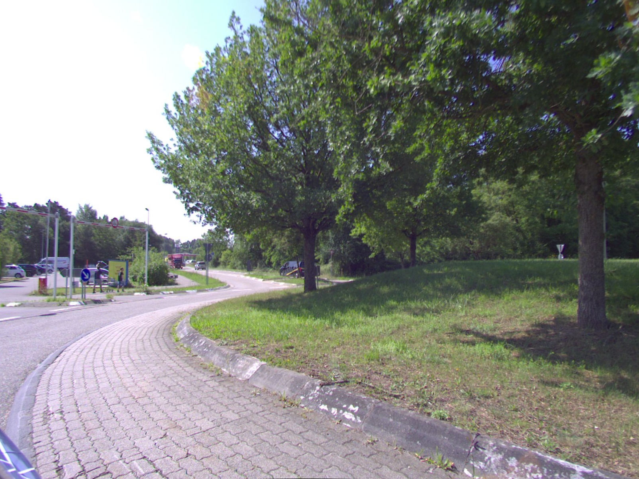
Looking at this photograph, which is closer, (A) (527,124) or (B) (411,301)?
(A) (527,124)

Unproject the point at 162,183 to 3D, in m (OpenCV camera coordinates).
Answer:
(-5.18, -1.81, 13.01)

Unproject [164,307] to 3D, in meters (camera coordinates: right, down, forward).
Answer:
(-6.15, 2.63, 15.68)

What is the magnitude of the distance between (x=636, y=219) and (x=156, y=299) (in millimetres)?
55202

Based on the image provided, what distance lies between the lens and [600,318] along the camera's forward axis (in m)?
5.27

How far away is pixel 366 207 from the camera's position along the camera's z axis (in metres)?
13.3

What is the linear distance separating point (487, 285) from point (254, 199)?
5713mm

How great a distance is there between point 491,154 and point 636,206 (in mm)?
53409

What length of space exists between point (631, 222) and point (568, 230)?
13867 millimetres

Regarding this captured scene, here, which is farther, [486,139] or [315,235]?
[315,235]

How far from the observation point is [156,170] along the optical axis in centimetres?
1279

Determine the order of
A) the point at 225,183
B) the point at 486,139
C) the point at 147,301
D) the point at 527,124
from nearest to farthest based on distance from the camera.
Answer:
1. the point at 527,124
2. the point at 486,139
3. the point at 225,183
4. the point at 147,301

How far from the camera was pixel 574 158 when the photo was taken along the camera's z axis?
5.52 meters

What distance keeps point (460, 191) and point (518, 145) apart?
11156 mm

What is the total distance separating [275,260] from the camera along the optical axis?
56.4 metres

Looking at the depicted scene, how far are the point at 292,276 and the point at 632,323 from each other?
38.0 metres

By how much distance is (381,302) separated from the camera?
896 cm

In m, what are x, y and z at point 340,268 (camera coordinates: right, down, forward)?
(2.45, 3.28, 45.97)

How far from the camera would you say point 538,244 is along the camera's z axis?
39879 millimetres

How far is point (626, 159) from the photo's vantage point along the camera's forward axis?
5.87m

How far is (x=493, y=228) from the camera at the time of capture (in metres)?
31.7

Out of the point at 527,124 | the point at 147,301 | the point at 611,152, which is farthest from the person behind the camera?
the point at 147,301

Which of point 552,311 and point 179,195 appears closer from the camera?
point 552,311
